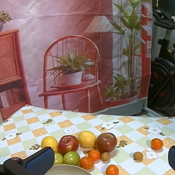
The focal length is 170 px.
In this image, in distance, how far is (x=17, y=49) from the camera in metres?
0.97

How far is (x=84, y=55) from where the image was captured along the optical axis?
118.7 centimetres

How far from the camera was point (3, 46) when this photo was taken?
0.93m

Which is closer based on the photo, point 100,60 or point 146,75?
point 100,60

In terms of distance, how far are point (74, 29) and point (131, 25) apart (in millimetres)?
473

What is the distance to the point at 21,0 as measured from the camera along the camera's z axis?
0.90 m

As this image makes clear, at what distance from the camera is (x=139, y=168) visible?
435 mm

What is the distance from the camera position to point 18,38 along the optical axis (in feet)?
3.13

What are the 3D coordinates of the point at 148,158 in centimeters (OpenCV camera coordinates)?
(18.0, 21.0, 46.8)

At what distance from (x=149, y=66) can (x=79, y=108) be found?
710 mm

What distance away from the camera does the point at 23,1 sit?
0.90 m

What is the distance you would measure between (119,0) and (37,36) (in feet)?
2.10

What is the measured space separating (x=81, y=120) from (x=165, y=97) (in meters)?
1.07

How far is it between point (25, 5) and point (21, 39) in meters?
0.21

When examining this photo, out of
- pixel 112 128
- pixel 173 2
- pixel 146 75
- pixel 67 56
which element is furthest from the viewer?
pixel 173 2

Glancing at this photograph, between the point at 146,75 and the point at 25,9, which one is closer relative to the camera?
the point at 25,9

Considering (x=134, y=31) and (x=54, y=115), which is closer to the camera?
(x=54, y=115)

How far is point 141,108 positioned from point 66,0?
114.2cm

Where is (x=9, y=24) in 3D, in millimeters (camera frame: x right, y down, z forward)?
(-461, -374, 905)

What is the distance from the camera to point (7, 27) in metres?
0.91

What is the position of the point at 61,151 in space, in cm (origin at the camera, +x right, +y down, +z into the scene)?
(-8.0, 18.6, 48.9)

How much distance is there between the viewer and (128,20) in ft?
4.12

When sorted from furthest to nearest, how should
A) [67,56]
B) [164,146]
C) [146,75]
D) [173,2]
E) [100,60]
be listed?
1. [173,2]
2. [146,75]
3. [100,60]
4. [67,56]
5. [164,146]
